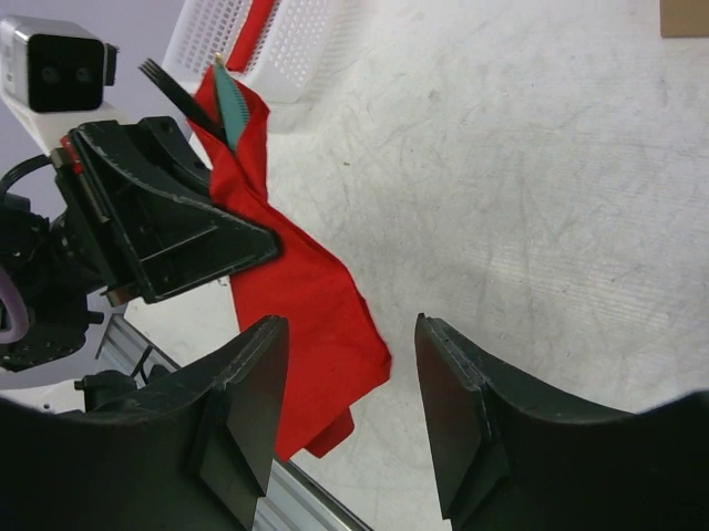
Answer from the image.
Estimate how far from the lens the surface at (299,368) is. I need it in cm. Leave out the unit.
22.3
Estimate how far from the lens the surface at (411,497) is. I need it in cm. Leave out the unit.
39.5
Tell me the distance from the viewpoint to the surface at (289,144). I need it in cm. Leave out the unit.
61.6
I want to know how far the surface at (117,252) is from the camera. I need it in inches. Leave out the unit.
9.4
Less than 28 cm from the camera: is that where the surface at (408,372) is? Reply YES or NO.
NO
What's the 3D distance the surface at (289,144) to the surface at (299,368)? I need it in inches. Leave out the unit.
18.0
